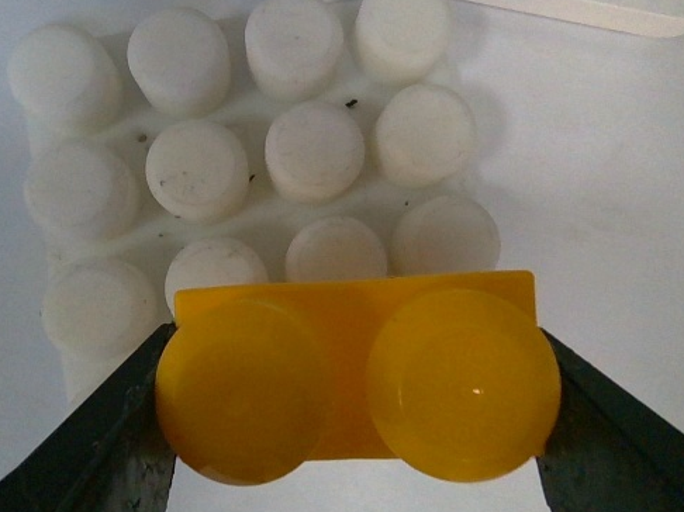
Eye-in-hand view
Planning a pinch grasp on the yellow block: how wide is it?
1.1 in.
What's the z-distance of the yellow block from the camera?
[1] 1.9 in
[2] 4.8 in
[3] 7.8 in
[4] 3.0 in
[4] 3.0 in
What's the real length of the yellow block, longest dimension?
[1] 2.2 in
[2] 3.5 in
[1] 2.2 in
